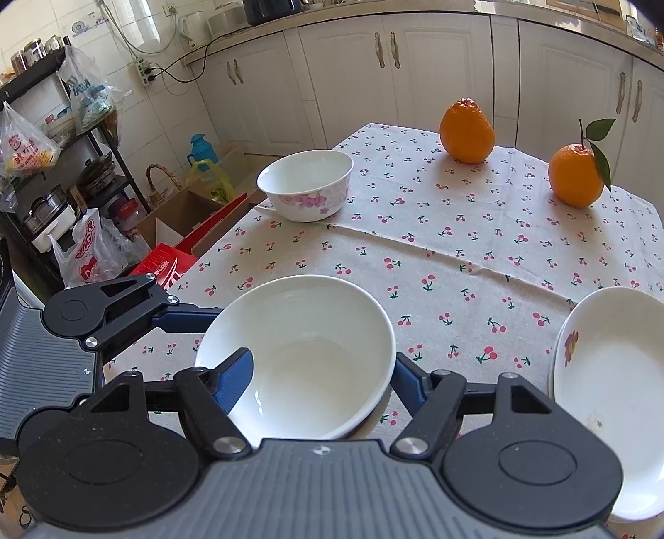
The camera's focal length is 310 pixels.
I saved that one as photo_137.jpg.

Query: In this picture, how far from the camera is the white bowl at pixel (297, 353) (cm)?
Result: about 17.1 cm
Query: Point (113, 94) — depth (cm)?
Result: about 81.9 cm
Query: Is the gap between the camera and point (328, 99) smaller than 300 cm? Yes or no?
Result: yes
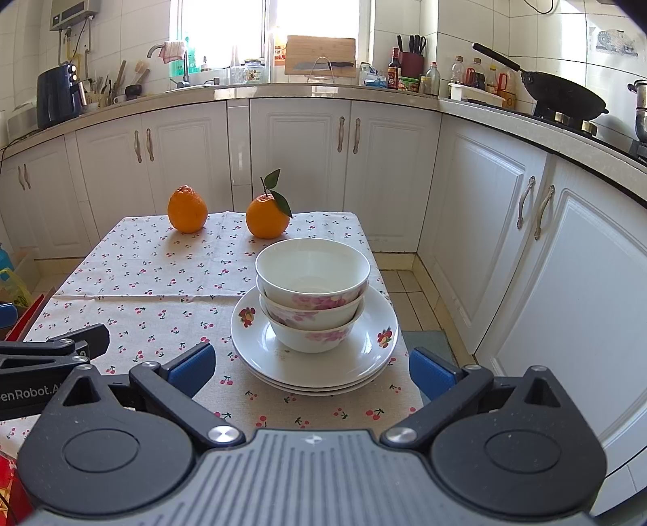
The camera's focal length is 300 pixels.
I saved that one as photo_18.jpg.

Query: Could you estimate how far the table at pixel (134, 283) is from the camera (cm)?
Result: about 43.0 cm
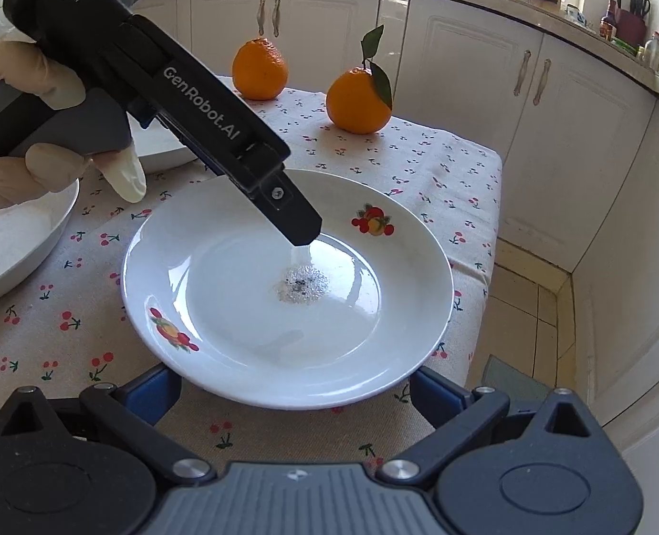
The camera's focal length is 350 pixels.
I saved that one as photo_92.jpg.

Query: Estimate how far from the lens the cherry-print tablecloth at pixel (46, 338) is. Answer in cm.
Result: about 15.5 cm
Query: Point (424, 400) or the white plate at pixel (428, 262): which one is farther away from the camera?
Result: the white plate at pixel (428, 262)
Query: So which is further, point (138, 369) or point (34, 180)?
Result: point (138, 369)
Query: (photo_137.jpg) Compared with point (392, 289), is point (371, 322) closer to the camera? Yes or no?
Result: yes
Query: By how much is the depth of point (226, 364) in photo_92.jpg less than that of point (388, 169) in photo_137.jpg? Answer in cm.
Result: 25.9 cm
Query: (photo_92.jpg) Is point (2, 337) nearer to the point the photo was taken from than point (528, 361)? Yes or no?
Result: yes
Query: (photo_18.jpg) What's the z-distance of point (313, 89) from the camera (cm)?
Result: about 92.2 cm
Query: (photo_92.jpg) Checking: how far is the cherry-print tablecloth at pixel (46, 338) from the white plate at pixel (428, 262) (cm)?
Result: about 22.7 cm
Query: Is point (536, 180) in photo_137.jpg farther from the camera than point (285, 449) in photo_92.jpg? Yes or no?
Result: yes
